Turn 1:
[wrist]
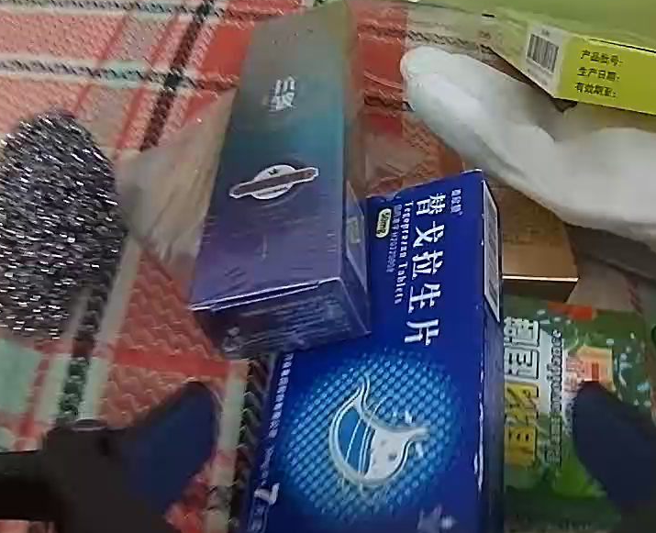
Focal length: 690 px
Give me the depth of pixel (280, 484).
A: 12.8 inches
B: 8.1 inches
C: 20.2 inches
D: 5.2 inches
D
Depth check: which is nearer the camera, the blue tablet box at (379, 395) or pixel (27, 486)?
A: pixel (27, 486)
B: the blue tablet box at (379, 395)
A
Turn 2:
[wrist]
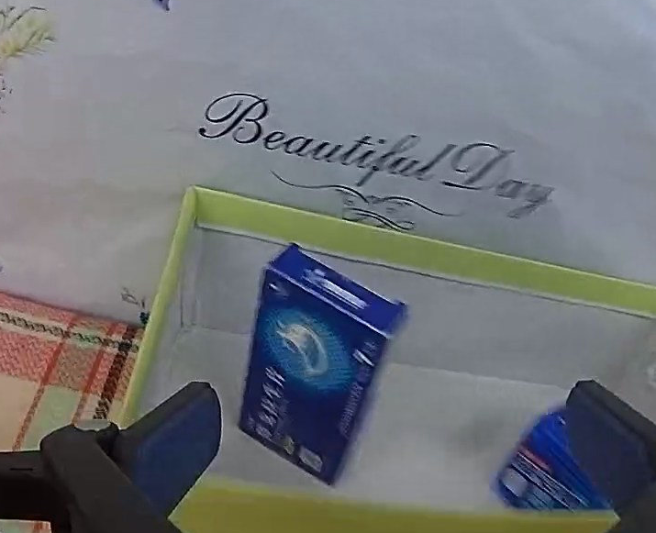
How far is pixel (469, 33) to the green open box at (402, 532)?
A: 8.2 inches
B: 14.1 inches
A
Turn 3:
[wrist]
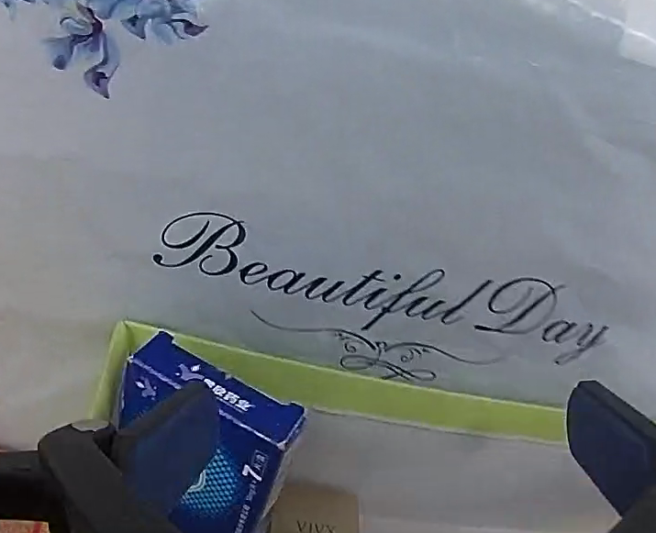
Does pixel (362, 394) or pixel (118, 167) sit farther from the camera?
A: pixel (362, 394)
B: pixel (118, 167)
A
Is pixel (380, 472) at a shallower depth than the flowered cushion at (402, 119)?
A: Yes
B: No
B
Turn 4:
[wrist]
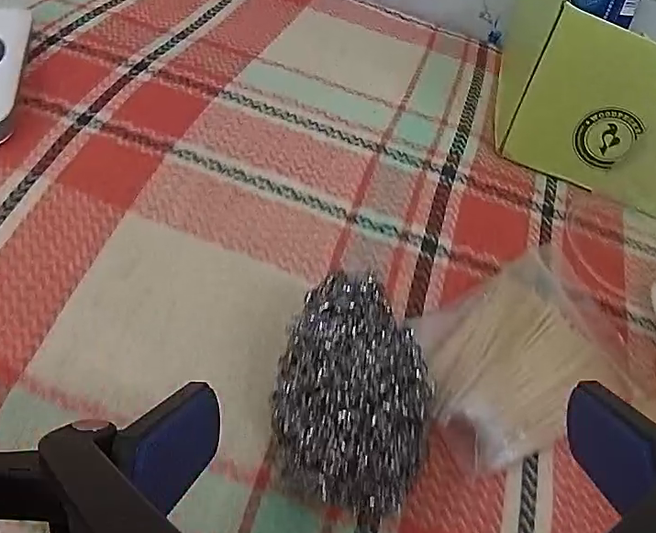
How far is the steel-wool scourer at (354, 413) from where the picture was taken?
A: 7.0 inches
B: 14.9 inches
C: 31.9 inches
A
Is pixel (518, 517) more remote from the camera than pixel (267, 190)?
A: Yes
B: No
B
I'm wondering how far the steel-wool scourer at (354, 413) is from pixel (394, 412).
0.4 inches.
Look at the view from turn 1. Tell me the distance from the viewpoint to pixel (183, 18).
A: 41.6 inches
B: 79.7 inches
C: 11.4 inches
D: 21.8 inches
C
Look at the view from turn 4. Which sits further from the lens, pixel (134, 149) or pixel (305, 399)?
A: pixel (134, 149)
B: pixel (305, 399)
A
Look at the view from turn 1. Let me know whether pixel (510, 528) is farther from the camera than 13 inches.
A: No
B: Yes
A
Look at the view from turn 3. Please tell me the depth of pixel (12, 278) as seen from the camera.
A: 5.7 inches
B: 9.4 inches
B
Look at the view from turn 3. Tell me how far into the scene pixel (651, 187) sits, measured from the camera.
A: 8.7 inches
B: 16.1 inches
A
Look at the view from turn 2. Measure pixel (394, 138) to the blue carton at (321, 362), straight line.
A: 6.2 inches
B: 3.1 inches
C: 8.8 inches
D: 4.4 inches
D
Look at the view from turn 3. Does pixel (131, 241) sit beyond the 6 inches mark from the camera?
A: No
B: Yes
B
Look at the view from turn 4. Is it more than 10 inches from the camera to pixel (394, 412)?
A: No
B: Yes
A
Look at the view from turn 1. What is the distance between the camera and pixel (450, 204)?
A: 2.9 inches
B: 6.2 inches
B
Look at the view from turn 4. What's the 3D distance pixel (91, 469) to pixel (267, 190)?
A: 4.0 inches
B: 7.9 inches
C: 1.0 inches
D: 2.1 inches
B
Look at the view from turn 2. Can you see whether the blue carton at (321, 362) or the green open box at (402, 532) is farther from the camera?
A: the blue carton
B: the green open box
A
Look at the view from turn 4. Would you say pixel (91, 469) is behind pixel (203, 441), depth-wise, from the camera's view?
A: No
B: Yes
A
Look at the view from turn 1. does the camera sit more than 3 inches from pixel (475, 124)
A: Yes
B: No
A
